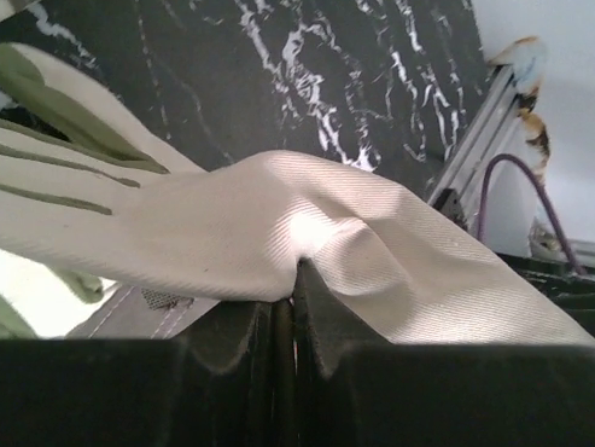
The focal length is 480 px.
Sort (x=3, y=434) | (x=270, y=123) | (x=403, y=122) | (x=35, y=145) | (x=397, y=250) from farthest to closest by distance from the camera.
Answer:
(x=403, y=122) → (x=270, y=123) → (x=35, y=145) → (x=397, y=250) → (x=3, y=434)

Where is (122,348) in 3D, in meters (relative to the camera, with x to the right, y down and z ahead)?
(-0.013, 0.009, 0.034)

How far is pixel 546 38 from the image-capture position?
52.8cm

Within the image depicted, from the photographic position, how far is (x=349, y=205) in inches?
5.36

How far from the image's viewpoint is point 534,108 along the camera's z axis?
1.966 ft

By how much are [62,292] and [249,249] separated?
0.134 m

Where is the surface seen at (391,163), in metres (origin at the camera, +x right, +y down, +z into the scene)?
(0.081, -0.052, 0.408)

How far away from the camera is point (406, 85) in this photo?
1.335 ft

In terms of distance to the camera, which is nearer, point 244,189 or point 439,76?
point 244,189

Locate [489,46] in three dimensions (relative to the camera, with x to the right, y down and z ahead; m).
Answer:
(0.235, -0.217, 0.572)

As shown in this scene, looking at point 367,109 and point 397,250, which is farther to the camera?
point 367,109

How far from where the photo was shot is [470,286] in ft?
0.496

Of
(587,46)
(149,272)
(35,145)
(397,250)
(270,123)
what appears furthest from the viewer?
(587,46)

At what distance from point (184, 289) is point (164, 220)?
0.021m

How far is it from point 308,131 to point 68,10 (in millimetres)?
168

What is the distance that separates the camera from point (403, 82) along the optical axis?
40.5cm

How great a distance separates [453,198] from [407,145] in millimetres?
101

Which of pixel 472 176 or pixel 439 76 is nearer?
pixel 439 76

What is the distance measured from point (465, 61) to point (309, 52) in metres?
0.240

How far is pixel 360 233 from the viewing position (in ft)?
0.459

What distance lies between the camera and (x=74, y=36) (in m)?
0.205

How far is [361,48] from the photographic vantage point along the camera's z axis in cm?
35.5

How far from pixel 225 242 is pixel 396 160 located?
12.65 inches
